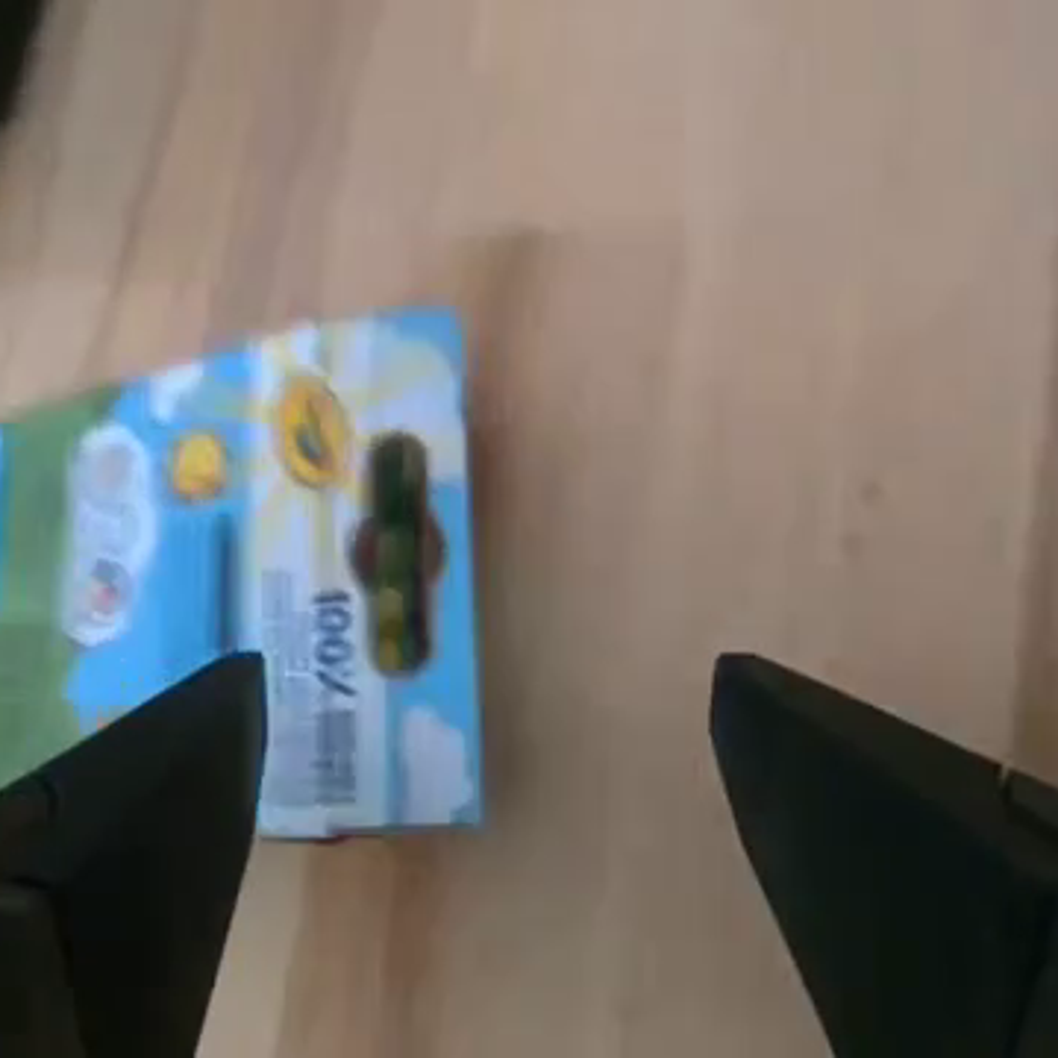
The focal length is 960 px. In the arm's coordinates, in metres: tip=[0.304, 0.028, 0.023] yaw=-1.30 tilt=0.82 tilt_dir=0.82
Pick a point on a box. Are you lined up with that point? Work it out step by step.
Box: at (210, 512)
Spot straight below the gripper: (588, 732)
Offset right in the picture ≈ -0.044 m
Offset up in the picture ≈ 0.030 m
Picture right, in the arm's axes = (cos(yaw), sin(yaw)) = (cos(-1.30), sin(-1.30)) = (0.267, -0.964)
Picture up, in the arm's axes = (-sin(yaw), cos(yaw)) = (0.964, 0.267)
Move = offset right × picture right + offset up × picture up = -0.044 × (0.267, -0.964) + 0.030 × (0.964, 0.267) = (0.017, 0.050) m
New position = tip + move = (0.304, 0.028) + (0.017, 0.050) = (0.321, 0.078) m
Distance to move = √(0.017² + 0.050²) = 0.053 m
Lined up (within 0.02 m)? 0.053 ≥ 0.02, so no
